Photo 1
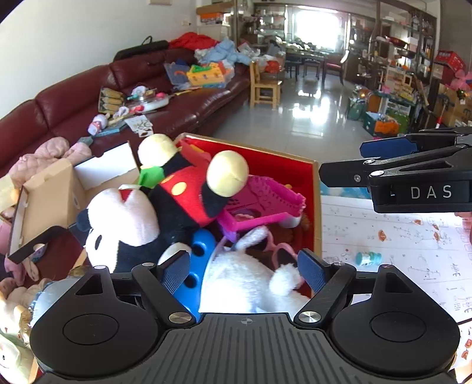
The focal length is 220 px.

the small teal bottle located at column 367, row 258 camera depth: 43.6 cm.
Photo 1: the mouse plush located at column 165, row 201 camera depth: 21.7 cm.
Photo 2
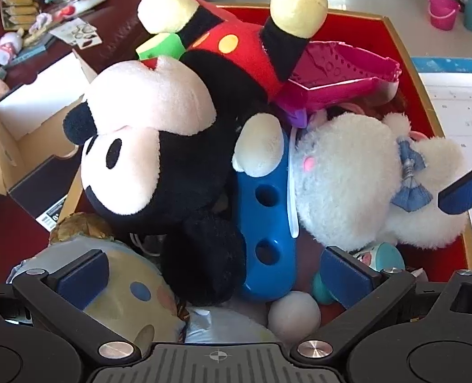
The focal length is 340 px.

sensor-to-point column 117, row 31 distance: 116.8 cm.
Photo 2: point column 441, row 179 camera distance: 20.2 cm.
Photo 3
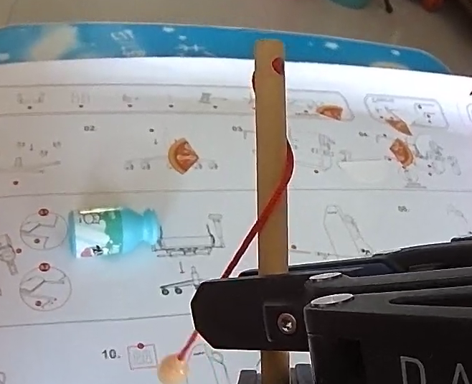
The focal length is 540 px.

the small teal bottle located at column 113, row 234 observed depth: 35.2 cm.
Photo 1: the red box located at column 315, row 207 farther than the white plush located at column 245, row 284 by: 12.1 cm.
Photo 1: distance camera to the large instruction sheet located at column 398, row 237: 51.3 cm.
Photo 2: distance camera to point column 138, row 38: 127.3 cm.
